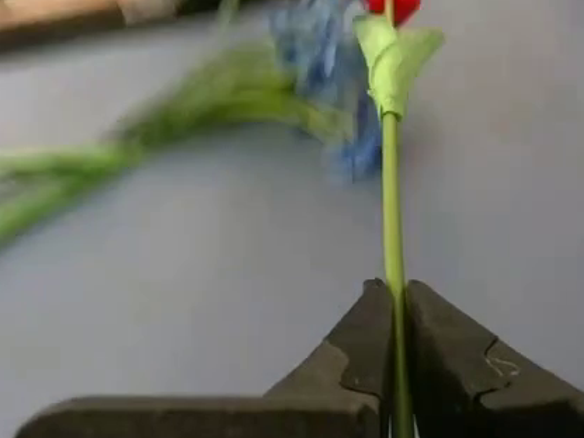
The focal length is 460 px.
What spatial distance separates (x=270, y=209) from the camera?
243 mm

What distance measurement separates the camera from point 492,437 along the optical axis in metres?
0.05

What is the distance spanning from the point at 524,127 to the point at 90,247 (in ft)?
0.81

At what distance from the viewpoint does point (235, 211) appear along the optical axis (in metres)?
0.25

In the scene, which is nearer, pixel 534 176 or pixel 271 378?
pixel 271 378

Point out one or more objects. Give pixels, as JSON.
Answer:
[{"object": "bright red tulip", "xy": [390, 163]}]

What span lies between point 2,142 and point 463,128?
33.2 cm

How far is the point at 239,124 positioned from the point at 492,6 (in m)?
0.22

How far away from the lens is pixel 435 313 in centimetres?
8.2

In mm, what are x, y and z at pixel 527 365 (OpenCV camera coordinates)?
(34, 21, 62)

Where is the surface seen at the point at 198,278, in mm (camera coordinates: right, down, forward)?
(-43, 28, 224)

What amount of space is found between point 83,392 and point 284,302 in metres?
0.09

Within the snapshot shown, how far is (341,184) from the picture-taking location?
9.54 inches

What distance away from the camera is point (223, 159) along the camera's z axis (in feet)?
0.93

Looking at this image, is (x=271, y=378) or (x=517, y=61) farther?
(x=517, y=61)

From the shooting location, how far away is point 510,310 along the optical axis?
0.17 meters

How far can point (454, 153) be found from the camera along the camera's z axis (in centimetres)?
23.7

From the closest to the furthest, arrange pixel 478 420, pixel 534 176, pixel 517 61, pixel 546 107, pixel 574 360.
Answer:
pixel 478 420 → pixel 574 360 → pixel 534 176 → pixel 546 107 → pixel 517 61
